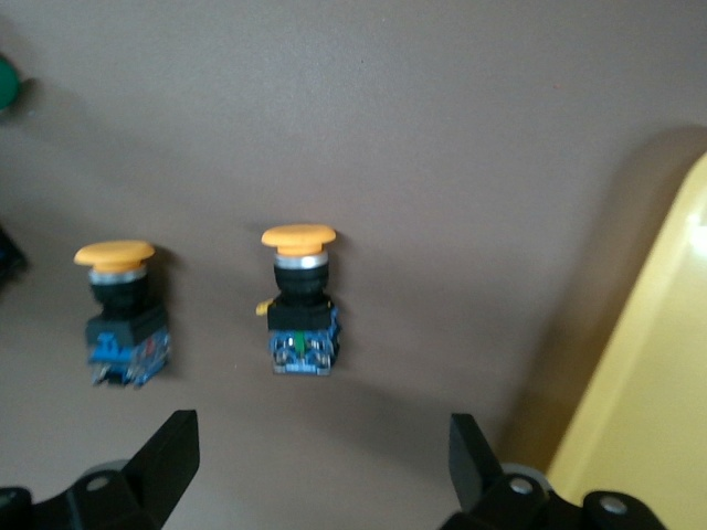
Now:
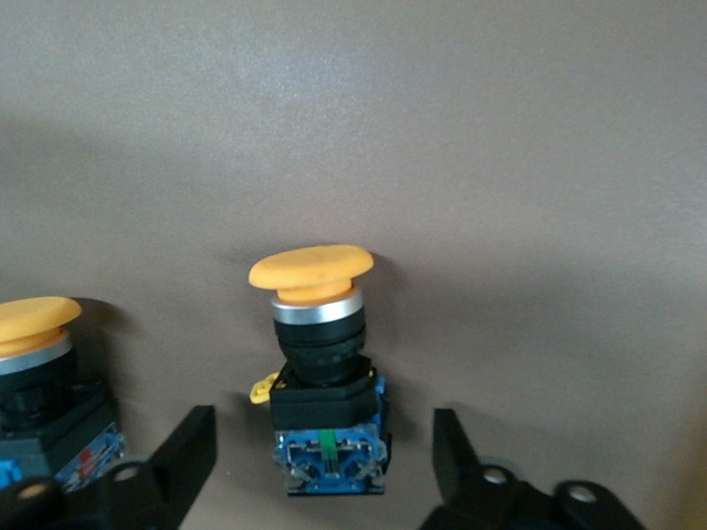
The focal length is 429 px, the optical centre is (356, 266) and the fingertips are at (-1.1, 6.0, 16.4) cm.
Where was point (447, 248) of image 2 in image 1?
[384, 233]
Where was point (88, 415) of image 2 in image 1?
[153, 318]
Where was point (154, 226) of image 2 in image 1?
[202, 203]
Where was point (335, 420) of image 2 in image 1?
[305, 326]
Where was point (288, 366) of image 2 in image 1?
[280, 295]
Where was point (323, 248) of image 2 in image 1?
[306, 225]
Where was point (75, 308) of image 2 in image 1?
[150, 249]
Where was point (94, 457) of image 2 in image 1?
[154, 343]
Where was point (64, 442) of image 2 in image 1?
[141, 329]
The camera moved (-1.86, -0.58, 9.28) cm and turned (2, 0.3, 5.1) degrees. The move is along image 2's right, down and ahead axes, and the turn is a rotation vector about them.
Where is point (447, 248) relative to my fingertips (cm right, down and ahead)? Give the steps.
In image 1: (384, 233)
Lens distortion: small
Without the rotation = (384, 233) rotated by (-2, -0.3, -5.1) degrees = (379, 246)
Shift in x = 379 - 447 = -68 px
Pixels from centre = 379 - 356 = 23 px
Depth = (focal length * move right - pixels from centre * move ahead) / shift = (429 * (-1.86) - 23 * 9.28) / (-68) = (-797.94 - 213.44) / (-68) = -1011.38 / (-68) = 14.9 cm
Right of the camera = (x - centre x) * depth / focal length = (447 - 356) * 14.9 / 429 = 3.2 cm
Down from the camera = (y - centre y) * depth / focal length = (248 - 266) * 14.9 / 429 = -0.6 cm
From the fingertips = (right, down, depth) - fingertips = (3.2, -0.6, 14.9) - (-1.1, 6.0, 16.4) = (4.3, -6.6, -1.5) cm
Would the fingertips close on that exact spot? no
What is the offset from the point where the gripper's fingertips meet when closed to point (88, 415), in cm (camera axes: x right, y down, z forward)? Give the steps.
In image 1: (153, 318)
Lens distortion: small
Without the rotation = (153, 318) rotated by (-2, -0.3, -5.1) degrees = (155, 352)
Shift in x = 155 - 88 = 67 px
Pixels from centre = 155 - 356 = -201 px
Depth = (focal length * move right - pixels from centre * move ahead) / shift = (429 * (-1.86) - (-201) * 9.28) / 67 = (-797.94 - (-1865.28)) / 67 = 1067.34 / 67 = 15.9 cm
Right of the camera = (x - centre x) * depth / focal length = (88 - 356) * 15.9 / 429 = -9.9 cm
Down from the camera = (y - centre y) * depth / focal length = (415 - 266) * 15.9 / 429 = 5.5 cm
From the fingertips = (right, down, depth) - fingertips = (-9.9, 5.5, 15.9) - (-1.1, 6.0, 16.4) = (-8.8, -0.5, -0.5) cm
Would the fingertips close on that exact spot? no
